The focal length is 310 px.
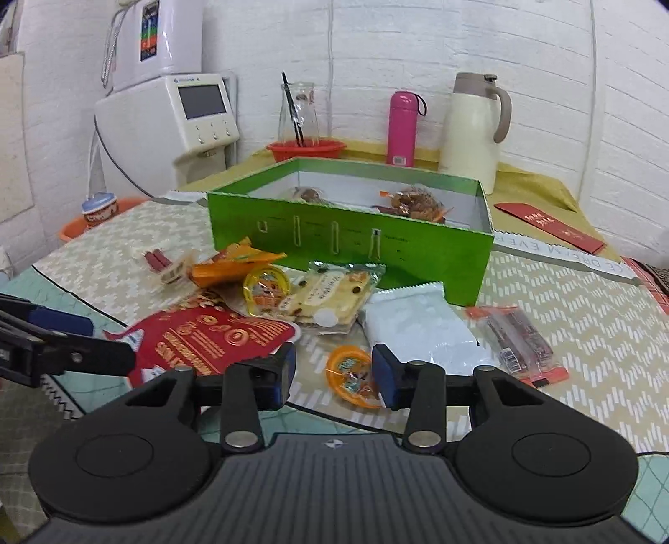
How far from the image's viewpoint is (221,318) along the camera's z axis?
223 millimetres

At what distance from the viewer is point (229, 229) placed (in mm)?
313

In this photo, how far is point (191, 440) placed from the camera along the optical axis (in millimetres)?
51

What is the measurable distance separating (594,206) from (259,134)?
3.085ft

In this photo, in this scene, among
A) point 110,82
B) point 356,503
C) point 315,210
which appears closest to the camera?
point 356,503

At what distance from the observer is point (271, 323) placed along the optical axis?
0.21 meters

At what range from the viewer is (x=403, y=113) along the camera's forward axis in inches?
23.87

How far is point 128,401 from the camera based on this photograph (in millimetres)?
63

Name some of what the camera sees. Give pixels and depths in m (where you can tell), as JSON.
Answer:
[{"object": "pink bottle", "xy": [402, 127], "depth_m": 0.621}, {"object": "cream jug", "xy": [472, 129], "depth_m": 0.534}, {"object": "small round orange packet", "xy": [351, 376], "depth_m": 0.173}, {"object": "water dispenser", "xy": [167, 125]}, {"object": "green open box", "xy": [346, 238], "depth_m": 0.264}, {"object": "red envelope", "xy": [548, 226], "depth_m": 0.443}]

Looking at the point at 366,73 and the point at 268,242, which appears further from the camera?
the point at 366,73

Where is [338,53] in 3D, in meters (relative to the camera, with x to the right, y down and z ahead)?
(0.011, -0.548, 0.642)

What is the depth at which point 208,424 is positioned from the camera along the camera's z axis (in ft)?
0.48

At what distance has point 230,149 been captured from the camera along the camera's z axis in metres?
0.86

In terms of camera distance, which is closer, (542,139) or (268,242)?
(268,242)

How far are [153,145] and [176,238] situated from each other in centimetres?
50.1

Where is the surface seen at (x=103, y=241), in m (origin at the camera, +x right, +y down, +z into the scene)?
(-0.341, -0.046, 0.369)

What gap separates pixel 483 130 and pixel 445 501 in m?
0.65

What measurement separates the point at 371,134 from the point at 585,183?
56.1cm
